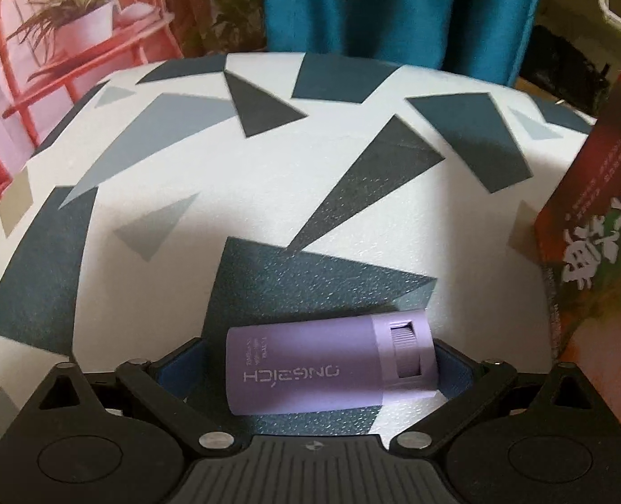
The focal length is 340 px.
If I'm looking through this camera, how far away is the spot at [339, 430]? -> From the lens, the spot at [339, 430] is about 132 mm away.
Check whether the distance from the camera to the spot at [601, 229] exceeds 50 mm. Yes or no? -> Yes
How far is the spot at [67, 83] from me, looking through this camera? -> The spot at [67, 83] has a depth from the camera of 543 mm.
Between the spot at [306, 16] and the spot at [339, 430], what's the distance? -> The spot at [339, 430] lies at a distance from the spot at [306, 16] of about 379 mm.
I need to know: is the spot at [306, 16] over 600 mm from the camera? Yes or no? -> No
